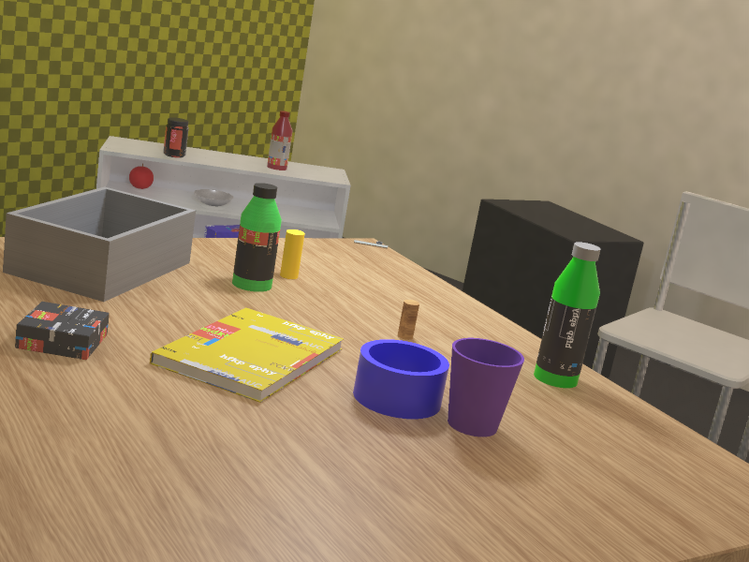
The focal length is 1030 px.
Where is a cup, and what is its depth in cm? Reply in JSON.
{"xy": [481, 384], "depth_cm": 99.7}
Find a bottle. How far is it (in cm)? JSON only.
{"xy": [257, 241], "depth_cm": 130.4}
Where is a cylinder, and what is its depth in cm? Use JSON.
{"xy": [408, 319], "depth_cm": 124.3}
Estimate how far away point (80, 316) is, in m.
1.076
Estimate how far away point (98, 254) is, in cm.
118.6
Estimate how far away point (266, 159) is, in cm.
325.6
